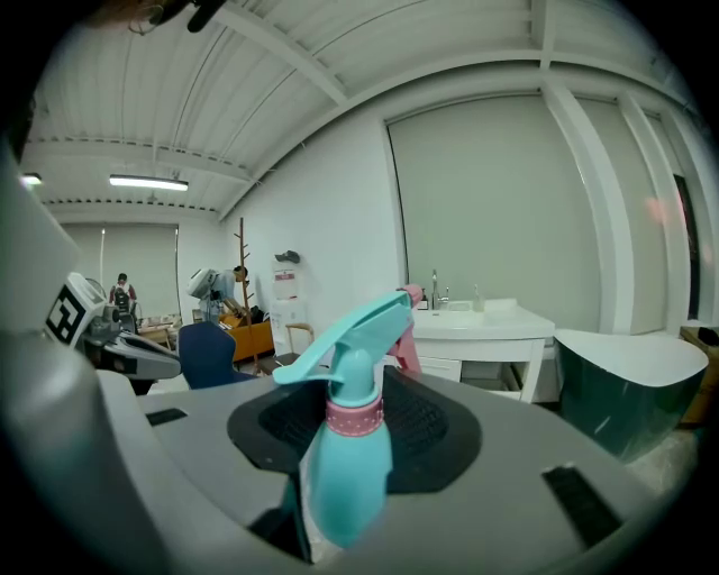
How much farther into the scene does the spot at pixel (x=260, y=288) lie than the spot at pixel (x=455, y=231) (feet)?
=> 3.8
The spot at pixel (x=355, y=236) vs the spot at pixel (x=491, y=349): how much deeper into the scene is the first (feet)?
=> 2.8
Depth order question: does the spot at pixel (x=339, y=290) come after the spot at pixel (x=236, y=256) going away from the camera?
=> No.
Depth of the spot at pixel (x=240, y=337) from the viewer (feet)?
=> 5.7
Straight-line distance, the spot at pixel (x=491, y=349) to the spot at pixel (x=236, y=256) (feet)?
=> 12.1
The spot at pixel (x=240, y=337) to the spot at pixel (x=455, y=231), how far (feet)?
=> 8.0
